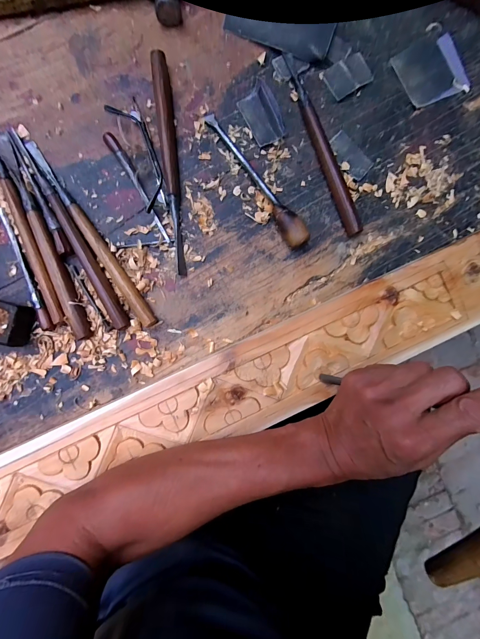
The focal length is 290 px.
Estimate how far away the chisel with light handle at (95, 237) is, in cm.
32.4
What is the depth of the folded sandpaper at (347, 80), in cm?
35.5
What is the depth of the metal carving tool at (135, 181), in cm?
33.0
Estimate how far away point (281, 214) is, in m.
0.319
